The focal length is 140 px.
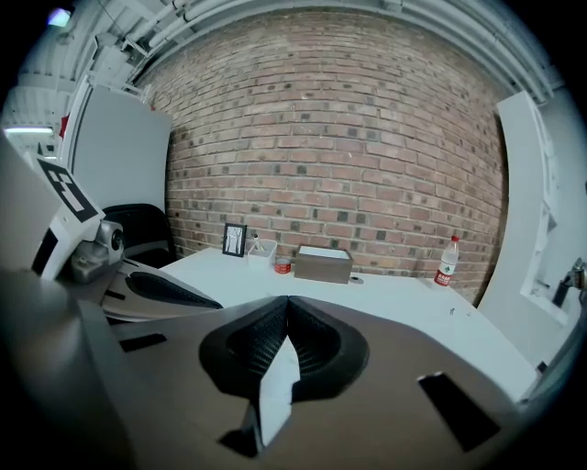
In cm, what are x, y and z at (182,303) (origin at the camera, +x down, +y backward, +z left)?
(5.9, -8.8, 8.9)

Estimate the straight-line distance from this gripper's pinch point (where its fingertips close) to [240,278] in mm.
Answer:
395

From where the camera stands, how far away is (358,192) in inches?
19.88

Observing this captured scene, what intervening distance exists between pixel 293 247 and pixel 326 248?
13.8cm

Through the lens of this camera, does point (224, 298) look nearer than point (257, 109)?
Yes

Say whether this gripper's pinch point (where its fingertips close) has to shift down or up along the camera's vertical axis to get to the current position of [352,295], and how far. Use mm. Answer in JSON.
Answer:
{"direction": "down", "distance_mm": 150}

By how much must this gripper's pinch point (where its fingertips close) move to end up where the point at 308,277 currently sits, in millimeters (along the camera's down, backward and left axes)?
(111, -370, -67)

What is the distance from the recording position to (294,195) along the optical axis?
553 millimetres

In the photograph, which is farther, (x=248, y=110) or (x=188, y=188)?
(x=188, y=188)

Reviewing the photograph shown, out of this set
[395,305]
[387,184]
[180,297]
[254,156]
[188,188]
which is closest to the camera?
[180,297]

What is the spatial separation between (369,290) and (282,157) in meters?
0.603

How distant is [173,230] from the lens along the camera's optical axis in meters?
0.731

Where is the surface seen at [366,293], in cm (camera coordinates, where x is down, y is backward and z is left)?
(20.6, -40.8, -24.9)

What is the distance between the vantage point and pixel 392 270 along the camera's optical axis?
53.4 centimetres

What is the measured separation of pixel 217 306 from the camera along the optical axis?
0.380 feet

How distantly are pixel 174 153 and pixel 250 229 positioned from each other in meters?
0.699

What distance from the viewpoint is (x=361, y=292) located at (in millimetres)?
413

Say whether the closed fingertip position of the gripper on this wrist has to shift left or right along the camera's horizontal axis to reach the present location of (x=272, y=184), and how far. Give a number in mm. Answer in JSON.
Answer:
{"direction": "left", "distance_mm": 73}

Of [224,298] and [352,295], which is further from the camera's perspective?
[352,295]

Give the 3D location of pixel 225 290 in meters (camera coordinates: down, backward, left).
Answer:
(0.177, -0.373, 0.199)

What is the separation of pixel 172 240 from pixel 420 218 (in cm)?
136.5

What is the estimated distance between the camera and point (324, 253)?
0.541 metres

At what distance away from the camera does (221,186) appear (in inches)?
23.89

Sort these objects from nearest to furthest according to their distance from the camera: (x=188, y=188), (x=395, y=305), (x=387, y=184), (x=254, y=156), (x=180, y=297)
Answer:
(x=180, y=297)
(x=395, y=305)
(x=387, y=184)
(x=254, y=156)
(x=188, y=188)

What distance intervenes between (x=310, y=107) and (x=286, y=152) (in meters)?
0.227

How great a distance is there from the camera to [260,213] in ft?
1.960

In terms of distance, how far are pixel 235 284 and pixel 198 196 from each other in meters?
0.525
